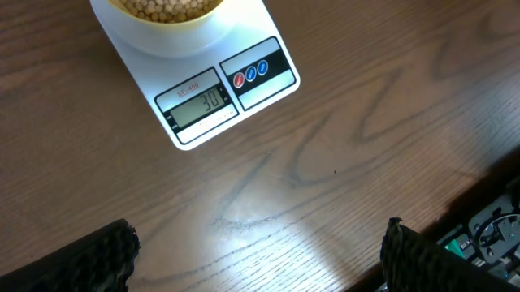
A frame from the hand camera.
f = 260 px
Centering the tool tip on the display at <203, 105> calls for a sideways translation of 6.0 centimetres to the left.
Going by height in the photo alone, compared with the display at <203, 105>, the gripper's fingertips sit lower.
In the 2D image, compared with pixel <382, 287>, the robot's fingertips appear higher.
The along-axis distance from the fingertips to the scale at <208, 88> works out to 19.5 centimetres.
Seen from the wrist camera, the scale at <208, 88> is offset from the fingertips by 5.4 centimetres to the left.
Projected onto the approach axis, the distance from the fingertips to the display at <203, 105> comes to 19.0 centimetres.
